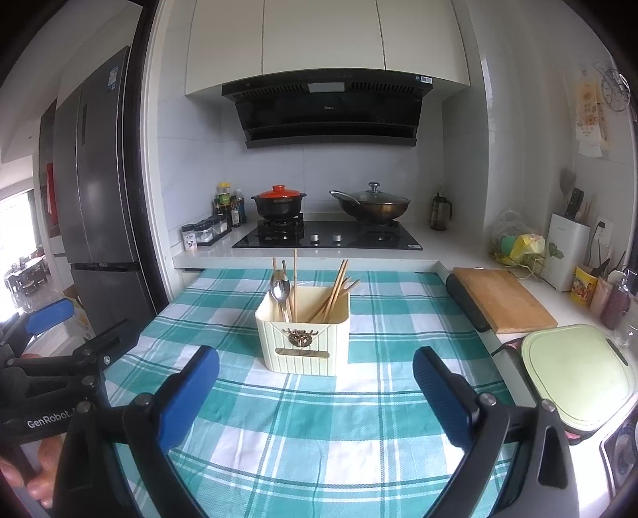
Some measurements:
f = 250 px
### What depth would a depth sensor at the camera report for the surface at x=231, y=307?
Approx. 0.661 m

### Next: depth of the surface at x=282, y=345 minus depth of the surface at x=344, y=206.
Approx. -0.597 m

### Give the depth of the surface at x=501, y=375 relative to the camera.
Approx. 0.367 m

